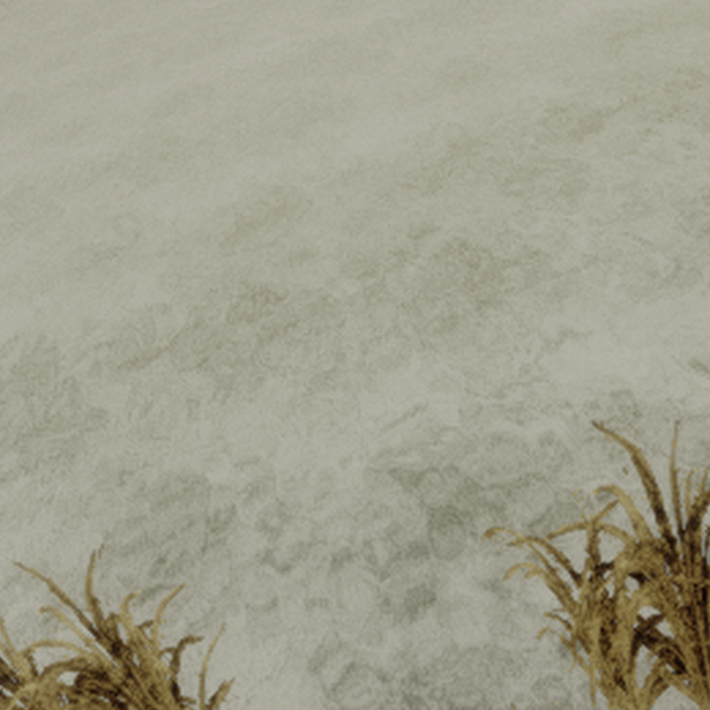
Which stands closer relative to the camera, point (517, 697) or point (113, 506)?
point (517, 697)

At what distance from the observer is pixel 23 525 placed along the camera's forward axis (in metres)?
7.36

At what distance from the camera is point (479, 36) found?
40.5ft

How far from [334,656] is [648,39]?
28.0ft

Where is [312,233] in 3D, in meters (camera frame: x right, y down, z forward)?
(-0.45, -1.38, 9.54)

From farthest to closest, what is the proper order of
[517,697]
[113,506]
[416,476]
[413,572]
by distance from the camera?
1. [113,506]
2. [416,476]
3. [413,572]
4. [517,697]

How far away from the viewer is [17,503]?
299 inches

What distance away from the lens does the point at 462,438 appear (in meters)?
6.40

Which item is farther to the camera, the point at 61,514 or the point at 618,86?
the point at 618,86

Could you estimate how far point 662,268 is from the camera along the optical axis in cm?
708

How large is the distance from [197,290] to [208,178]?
279 centimetres

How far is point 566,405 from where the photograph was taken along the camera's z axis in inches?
248

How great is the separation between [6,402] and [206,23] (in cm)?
1137

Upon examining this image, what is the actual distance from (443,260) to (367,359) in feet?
4.64

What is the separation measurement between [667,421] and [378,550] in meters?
2.11

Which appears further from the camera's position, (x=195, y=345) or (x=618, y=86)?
(x=618, y=86)

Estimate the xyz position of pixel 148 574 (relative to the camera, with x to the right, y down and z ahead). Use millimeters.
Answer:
(-1450, 1519, 6442)

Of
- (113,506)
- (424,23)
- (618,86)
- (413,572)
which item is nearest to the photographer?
(413,572)

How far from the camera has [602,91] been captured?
32.2ft

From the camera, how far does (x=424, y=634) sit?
5.29 m

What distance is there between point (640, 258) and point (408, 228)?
100 inches

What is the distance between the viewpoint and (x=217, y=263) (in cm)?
974

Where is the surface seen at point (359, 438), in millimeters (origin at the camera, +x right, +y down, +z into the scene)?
(42, 601, 6778)
